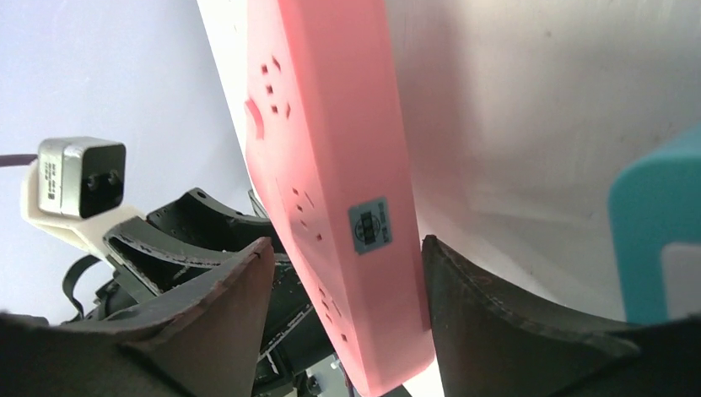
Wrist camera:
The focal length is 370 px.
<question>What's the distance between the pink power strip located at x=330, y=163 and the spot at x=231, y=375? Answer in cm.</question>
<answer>Around 6.3 cm.</answer>
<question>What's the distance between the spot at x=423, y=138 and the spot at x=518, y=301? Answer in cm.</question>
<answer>Around 9.1 cm.</answer>
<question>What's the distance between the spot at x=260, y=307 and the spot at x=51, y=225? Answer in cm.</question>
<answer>Around 15.5 cm.</answer>
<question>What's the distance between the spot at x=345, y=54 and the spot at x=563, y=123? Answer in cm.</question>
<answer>Around 6.3 cm.</answer>
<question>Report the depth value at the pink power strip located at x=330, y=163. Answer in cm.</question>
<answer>Around 10.4 cm.</answer>
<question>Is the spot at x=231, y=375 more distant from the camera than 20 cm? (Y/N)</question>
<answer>N.</answer>
